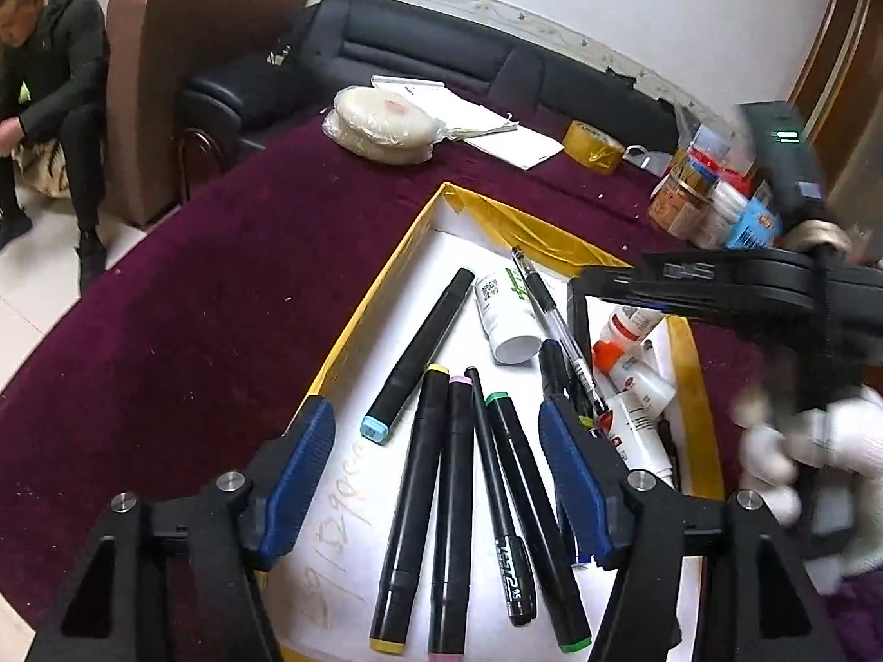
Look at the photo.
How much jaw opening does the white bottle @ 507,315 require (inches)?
1.3
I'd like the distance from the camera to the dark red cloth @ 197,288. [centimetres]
20.5
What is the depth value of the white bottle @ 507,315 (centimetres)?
23.3
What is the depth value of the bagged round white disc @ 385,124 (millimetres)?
344
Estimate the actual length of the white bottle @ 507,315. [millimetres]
61
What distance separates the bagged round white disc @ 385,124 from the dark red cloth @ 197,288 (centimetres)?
23.0
